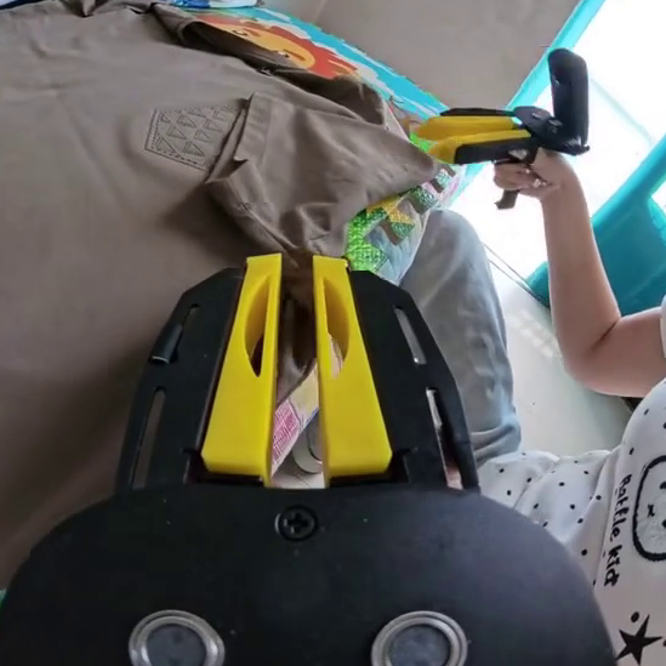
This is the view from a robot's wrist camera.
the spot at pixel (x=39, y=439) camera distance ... 4.9 in
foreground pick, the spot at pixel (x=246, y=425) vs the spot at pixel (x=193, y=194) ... The spot at pixel (x=246, y=425)
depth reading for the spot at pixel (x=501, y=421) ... 19.3 in
